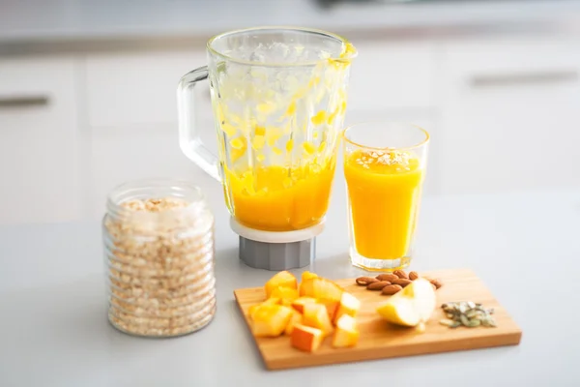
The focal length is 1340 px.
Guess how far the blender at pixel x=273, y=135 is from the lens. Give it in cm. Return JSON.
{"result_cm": 134.0}
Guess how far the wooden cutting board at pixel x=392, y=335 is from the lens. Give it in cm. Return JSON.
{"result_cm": 122.0}
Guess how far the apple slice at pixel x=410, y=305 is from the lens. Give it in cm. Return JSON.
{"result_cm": 123.5}
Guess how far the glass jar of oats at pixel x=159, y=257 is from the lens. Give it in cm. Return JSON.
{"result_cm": 119.3}
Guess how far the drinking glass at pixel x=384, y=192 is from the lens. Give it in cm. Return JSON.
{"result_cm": 136.1}
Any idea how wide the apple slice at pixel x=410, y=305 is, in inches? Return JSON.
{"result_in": 1.6}
